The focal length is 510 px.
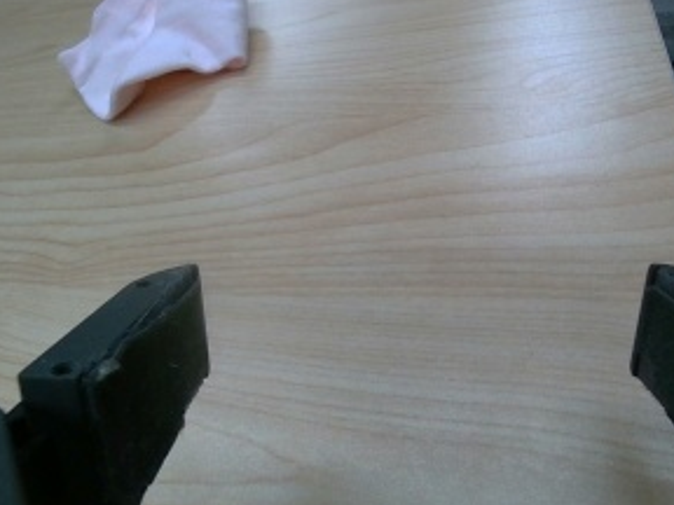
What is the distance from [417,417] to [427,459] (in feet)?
0.033

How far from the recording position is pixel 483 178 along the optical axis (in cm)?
16.5

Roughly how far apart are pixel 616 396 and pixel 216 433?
0.097 metres

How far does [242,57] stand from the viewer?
0.248 meters

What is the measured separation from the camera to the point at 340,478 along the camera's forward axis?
0.115 metres

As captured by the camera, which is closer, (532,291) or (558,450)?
(558,450)

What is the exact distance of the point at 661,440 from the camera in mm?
102

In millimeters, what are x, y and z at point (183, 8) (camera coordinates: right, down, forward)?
(-76, -122, 262)

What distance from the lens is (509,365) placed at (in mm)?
122

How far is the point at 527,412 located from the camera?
0.371 ft

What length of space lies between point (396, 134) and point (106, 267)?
11.4cm

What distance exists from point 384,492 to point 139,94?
8.97 inches

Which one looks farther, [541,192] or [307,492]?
[541,192]

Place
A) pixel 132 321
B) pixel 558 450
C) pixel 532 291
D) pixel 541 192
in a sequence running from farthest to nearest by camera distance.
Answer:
pixel 541 192 → pixel 532 291 → pixel 558 450 → pixel 132 321

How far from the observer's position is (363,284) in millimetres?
149

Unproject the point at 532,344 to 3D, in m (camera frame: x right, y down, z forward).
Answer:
(0.049, 0.023, 0.123)

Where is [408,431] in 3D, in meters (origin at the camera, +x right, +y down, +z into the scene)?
(0.017, 0.042, 0.118)

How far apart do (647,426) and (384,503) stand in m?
0.060

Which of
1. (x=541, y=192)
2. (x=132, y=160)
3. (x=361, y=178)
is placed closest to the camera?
(x=541, y=192)

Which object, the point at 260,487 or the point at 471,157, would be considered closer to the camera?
the point at 260,487

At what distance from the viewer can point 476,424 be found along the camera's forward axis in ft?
0.376

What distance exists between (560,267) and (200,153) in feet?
0.485

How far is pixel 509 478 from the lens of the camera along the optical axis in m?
0.105
